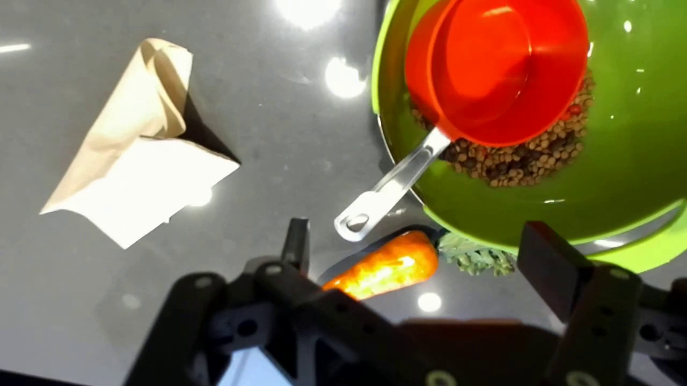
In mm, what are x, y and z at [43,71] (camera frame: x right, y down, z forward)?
(-233, -95, 305)

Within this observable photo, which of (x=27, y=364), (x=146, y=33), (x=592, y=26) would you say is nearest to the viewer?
(x=592, y=26)

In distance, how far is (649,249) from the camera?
277mm

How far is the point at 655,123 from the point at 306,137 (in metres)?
0.228

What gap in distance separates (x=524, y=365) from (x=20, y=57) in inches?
15.24

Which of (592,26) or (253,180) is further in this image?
(253,180)

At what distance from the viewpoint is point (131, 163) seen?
276mm

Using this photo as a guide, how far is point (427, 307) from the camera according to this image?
380 mm

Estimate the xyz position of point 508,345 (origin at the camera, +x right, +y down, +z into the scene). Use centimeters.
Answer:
(3.7, 3.5, 8.9)

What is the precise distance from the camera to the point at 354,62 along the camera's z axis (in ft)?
0.903

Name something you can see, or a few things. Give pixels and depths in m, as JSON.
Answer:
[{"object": "folded paper", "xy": [118, 139], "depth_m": 0.296}, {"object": "orange-red measuring cup", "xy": [499, 58], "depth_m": 0.256}, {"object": "large green bowl", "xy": [639, 139], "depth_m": 0.246}, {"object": "carrot", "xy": [396, 263], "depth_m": 0.306}]

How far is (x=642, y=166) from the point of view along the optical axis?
0.241 m

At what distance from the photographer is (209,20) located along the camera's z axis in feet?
0.898

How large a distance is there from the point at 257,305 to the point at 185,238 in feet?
0.929

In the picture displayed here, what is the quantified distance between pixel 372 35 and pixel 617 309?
22.4 centimetres

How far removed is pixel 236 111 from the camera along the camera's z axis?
302mm

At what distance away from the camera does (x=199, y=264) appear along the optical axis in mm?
379

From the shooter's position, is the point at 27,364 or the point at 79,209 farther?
the point at 27,364
